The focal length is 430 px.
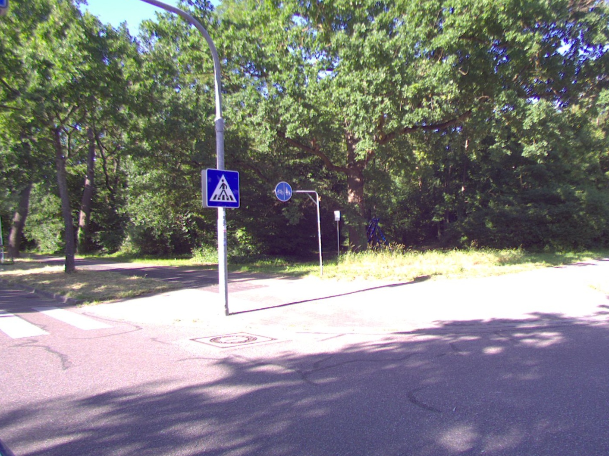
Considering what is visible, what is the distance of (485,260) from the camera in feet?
60.0

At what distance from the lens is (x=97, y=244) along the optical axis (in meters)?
40.3

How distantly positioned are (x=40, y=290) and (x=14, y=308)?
133 inches

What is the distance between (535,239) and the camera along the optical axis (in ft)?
83.2

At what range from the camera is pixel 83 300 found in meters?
11.5

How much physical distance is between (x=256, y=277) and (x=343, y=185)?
33.5ft

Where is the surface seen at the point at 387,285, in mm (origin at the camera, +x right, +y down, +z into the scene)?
(2413, 1633, 12345)

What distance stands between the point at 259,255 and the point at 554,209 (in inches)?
728

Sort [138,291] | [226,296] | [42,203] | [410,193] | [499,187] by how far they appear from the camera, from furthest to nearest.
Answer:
1. [410,193]
2. [42,203]
3. [499,187]
4. [138,291]
5. [226,296]

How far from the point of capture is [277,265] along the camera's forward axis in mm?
20240

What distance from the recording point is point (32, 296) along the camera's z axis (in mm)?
13891

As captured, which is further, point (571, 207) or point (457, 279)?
point (571, 207)

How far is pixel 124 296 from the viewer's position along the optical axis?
12.1 meters

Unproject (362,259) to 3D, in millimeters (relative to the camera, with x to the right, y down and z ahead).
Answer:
(2606, 1398, 19158)

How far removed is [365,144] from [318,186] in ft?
14.9

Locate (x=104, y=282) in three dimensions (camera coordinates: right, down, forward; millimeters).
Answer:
(-6582, 1771, 14733)

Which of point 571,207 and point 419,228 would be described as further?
point 419,228

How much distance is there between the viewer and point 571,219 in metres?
24.7

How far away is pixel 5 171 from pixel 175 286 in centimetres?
2093

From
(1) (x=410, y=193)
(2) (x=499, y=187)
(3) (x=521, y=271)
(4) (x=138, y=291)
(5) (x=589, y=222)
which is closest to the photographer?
(4) (x=138, y=291)

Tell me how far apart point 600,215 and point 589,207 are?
76 centimetres

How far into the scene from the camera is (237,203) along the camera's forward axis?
9.07 meters

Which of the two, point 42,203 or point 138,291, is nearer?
point 138,291
